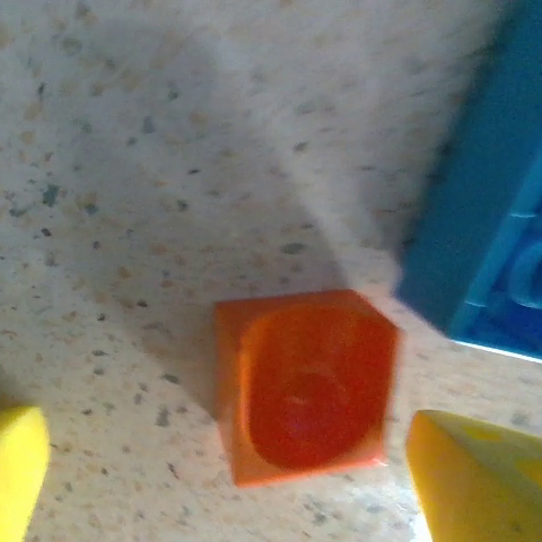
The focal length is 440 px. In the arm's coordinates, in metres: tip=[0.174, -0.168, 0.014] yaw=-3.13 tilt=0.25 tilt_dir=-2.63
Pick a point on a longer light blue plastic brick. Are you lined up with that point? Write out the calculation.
Longer light blue plastic brick: at (513, 226)
Going straight down, the gripper lands at: (224, 431)
Gap right in the image: about 0.047 m
Gap up in the image: about 0.045 m
Image right, in the arm's axes = (cos(yaw), sin(yaw)) = (cos(-3.13), sin(-3.13)) = (-1.000, -0.012)
Image up, in the arm's axes = (-sin(yaw), cos(yaw)) = (0.012, -1.000)
Move = gap right * image right + gap up * image up = 0.047 * (-1.000, -0.012) + 0.045 * (0.012, -1.000) = (-0.046, -0.046) m
New position = tip + move = (0.174, -0.168) + (-0.046, -0.046) = (0.128, -0.214) m
Distance to move = sqrt((-0.046)^2 + (-0.046)^2) = 0.065 m
Lined up (within 0.02 m)? 0.065 >= 0.02, so no
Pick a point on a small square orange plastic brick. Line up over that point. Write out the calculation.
Small square orange plastic brick: at (304, 384)
Going straight down, the gripper lands at: (224, 431)
Gap right in the image: about 0.017 m
Gap up in the image: about 0.010 m
Image right, in the arm's axes = (cos(yaw), sin(yaw)) = (cos(-3.13), sin(-3.13)) = (-1.000, -0.012)
Image up, in the arm's axes = (-sin(yaw), cos(yaw)) = (0.012, -1.000)
Move = gap right * image right + gap up * image up = 0.017 * (-1.000, -0.012) + 0.010 * (0.012, -1.000) = (-0.017, -0.010) m
New position = tip + move = (0.174, -0.168) + (-0.017, -0.010) = (0.157, -0.178) m
Distance to move = sqrt((-0.017)^2 + (-0.010)^2) = 0.01972 m
Lined up already (within 0.02 m)? 0.01972 < 0.02, so yes
